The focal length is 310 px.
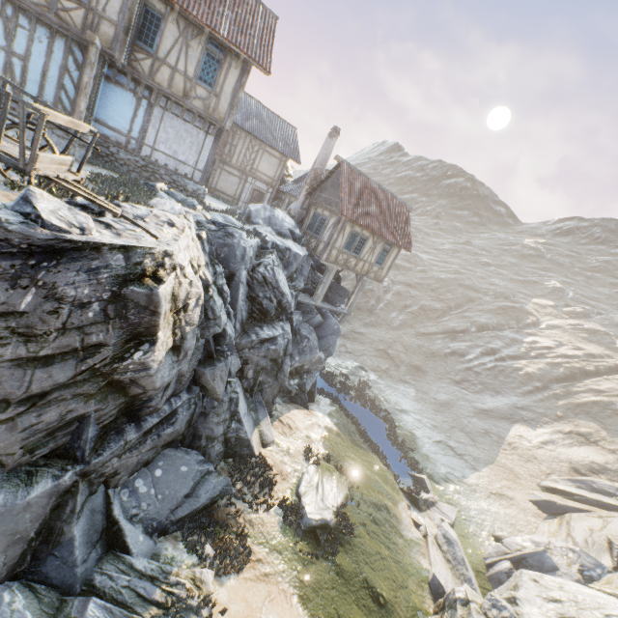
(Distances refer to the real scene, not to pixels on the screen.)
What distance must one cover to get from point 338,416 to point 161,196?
16.9 metres

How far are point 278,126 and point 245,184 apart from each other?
6394 mm

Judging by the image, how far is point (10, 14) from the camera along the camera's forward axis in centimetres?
1014

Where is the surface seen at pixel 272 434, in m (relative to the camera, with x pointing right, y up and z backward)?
(-1.64, -5.66, -13.99)

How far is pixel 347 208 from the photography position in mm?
18750

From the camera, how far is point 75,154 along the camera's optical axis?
40.5 ft

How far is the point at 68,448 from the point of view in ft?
19.8

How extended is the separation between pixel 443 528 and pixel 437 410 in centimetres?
1461

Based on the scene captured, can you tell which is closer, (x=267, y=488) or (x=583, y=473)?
(x=267, y=488)

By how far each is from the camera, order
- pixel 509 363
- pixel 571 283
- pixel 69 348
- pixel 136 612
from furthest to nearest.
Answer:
pixel 571 283 → pixel 509 363 → pixel 136 612 → pixel 69 348

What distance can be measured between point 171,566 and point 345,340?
1164 inches

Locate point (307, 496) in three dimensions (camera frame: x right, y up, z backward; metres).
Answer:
(-0.06, -7.49, -12.32)

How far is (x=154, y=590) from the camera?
6.96 m

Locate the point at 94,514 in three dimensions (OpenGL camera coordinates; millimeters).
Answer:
(-4829, -4612, -6945)

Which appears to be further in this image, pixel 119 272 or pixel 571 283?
pixel 571 283

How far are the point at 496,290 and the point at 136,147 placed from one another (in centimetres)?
5916

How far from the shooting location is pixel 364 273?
22.2m

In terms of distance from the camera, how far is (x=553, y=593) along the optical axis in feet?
37.9

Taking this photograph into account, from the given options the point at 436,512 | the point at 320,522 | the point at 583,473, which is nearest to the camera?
the point at 320,522

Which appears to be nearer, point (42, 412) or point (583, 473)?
point (42, 412)

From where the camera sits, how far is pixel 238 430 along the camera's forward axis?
1142 cm

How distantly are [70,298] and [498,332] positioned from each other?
157 ft

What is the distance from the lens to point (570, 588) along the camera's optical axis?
1198 cm
